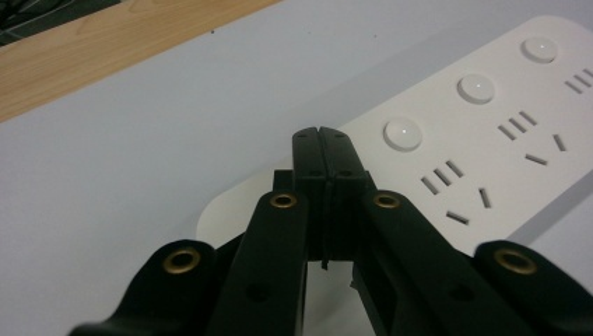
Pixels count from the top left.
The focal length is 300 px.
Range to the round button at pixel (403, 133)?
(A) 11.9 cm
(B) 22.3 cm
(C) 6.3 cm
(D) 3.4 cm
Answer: A
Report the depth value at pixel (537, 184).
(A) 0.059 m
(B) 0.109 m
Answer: B
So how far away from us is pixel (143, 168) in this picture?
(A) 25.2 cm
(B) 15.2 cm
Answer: B
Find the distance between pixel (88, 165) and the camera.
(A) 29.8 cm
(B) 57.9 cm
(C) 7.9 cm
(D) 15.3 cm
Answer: D
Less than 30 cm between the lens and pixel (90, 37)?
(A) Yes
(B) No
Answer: A
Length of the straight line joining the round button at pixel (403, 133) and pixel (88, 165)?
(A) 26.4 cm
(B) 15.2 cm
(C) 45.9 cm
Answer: B
